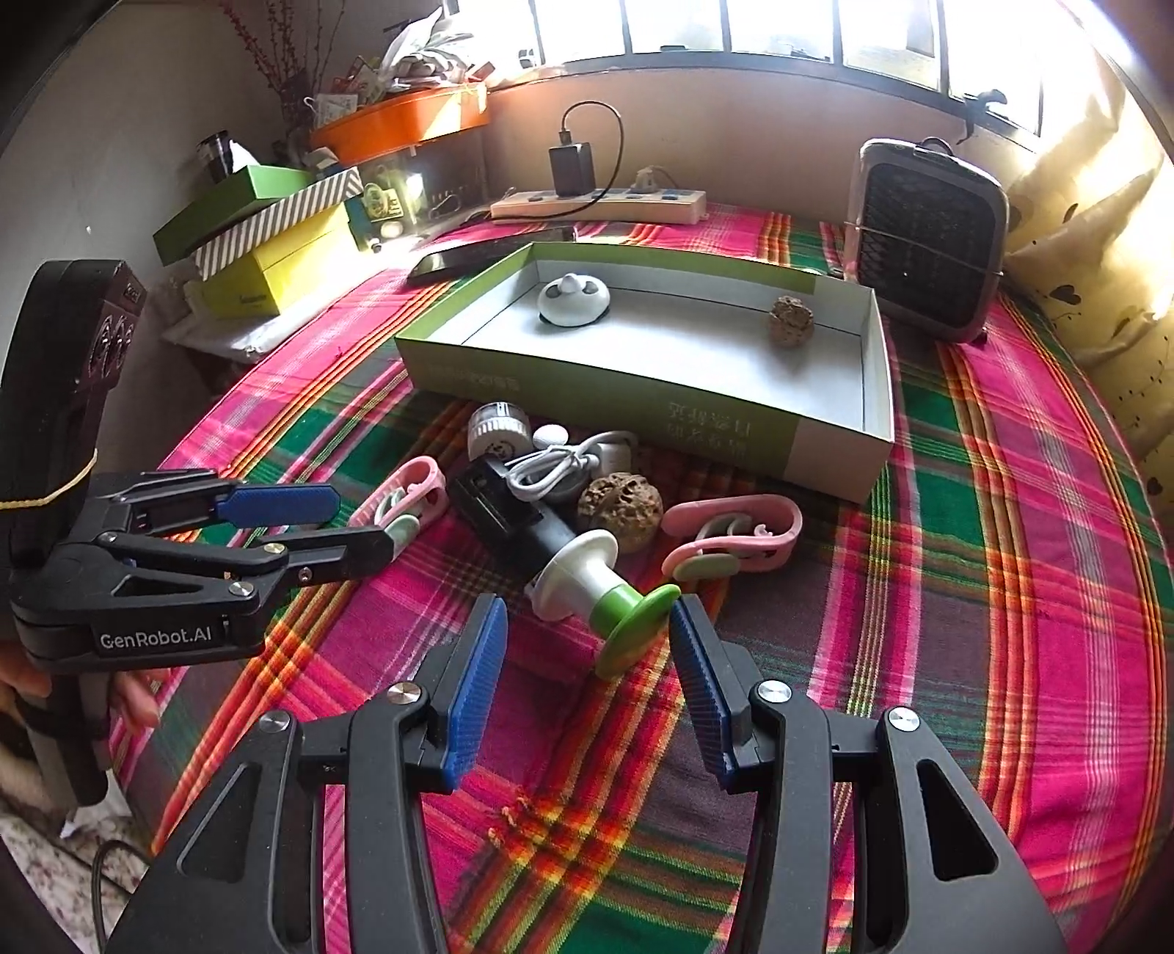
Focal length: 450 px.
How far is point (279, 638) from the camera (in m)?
0.15
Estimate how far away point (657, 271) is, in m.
0.27
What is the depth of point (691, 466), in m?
0.18
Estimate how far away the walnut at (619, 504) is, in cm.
15.4
